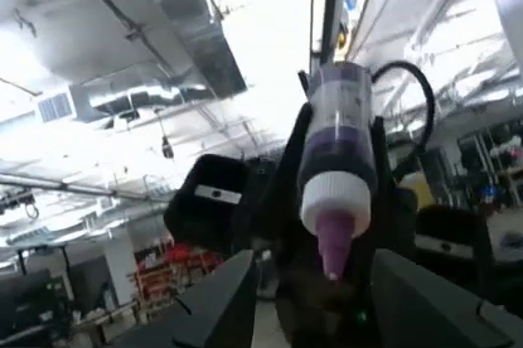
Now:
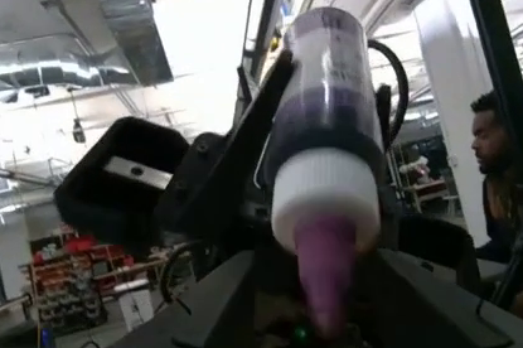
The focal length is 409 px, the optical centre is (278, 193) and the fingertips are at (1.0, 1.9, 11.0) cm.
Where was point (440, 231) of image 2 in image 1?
[454, 218]
